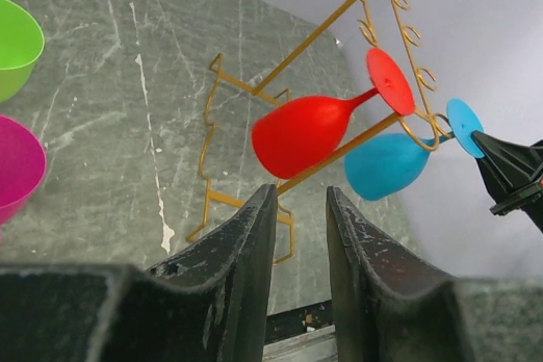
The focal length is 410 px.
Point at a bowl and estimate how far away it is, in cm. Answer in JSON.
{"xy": [7, 36], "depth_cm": 38.4}
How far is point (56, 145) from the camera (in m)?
0.499
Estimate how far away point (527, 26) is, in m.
0.850
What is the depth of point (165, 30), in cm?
72.9
